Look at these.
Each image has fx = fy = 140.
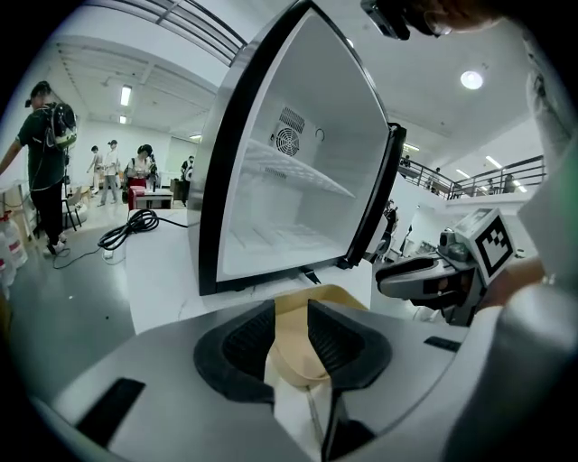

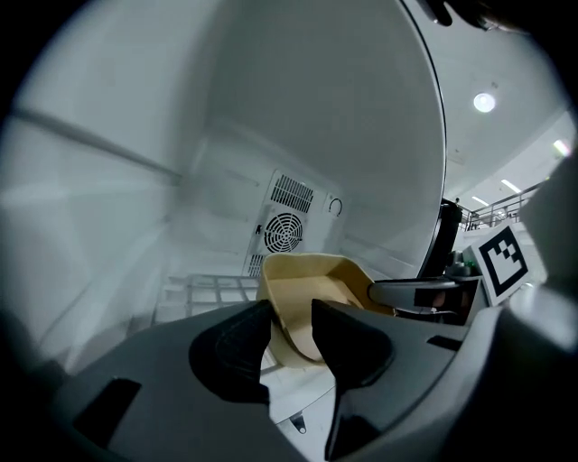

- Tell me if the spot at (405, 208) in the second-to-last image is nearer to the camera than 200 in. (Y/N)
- Y
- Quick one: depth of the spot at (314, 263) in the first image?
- 11.6 in
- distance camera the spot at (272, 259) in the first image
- 9.4 in
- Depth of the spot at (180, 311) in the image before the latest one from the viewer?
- 5.3 in
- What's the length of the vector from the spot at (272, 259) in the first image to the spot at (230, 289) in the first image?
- 3.5 in
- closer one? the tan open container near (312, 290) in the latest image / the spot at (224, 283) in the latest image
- the tan open container near (312, 290) in the latest image
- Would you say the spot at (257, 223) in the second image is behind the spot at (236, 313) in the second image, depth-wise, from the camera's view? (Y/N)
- Y
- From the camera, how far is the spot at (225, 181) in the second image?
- 6.9 in
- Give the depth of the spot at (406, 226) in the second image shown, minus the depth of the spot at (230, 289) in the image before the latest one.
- 2.2 in
